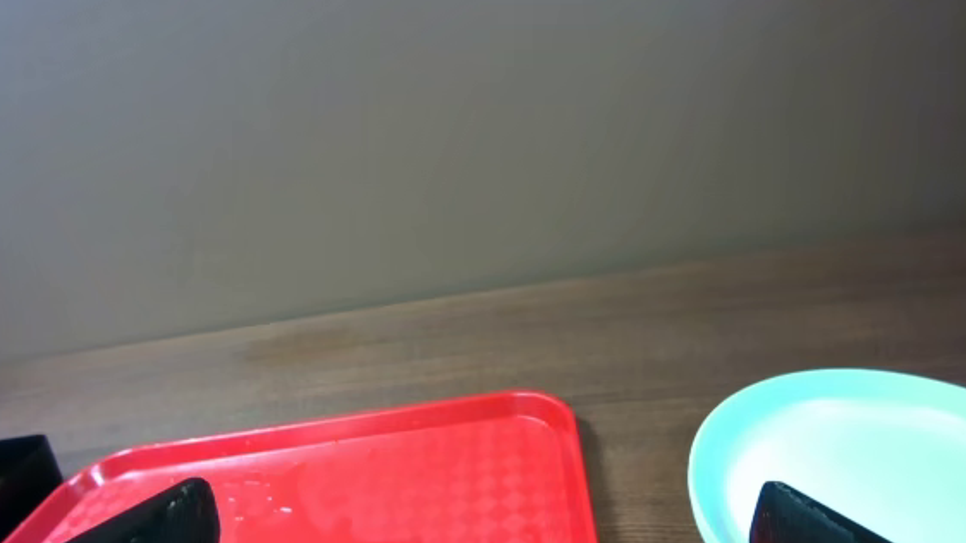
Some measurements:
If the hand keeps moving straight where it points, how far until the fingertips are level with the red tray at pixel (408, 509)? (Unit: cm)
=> 19.4 cm
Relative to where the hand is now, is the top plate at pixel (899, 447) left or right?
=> right
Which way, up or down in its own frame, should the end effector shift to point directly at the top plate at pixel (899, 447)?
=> down
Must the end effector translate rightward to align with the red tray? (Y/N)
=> N
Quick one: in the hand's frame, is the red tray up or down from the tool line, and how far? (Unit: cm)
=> down by 19.5 cm
